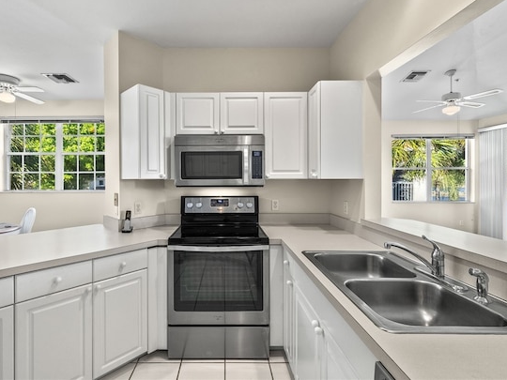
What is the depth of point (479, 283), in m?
1.01
